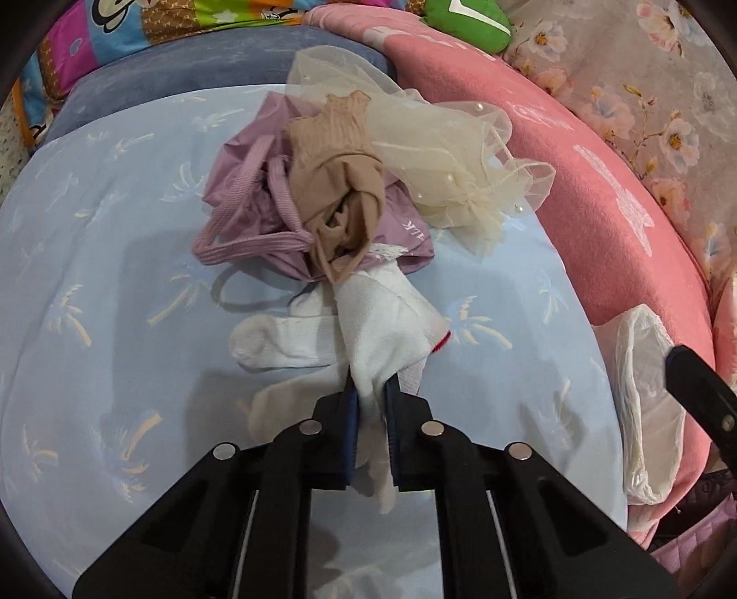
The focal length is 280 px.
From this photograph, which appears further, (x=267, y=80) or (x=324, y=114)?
(x=267, y=80)

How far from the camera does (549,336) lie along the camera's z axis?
182 millimetres

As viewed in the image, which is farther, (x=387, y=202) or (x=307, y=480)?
(x=387, y=202)

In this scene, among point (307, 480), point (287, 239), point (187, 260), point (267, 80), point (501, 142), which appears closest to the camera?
point (307, 480)

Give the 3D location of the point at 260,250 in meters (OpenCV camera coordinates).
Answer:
(-0.044, -0.019, 0.102)

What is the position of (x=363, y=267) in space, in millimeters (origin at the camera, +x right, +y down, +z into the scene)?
(-5, -16, 129)

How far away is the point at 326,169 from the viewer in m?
0.101

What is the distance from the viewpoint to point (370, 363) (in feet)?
0.356

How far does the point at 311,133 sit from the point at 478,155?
0.105 meters

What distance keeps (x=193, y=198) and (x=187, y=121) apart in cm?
12.1

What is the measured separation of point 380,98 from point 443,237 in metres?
0.103

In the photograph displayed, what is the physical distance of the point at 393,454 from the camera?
0.073 metres

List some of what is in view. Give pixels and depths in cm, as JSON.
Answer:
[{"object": "white sock", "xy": [387, 323], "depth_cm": 11.2}]

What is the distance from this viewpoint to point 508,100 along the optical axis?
1.094 ft

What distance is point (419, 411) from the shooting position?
0.089 m

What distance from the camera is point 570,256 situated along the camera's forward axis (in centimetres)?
34.4

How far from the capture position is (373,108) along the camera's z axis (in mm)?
128

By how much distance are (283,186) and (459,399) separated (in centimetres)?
13.5
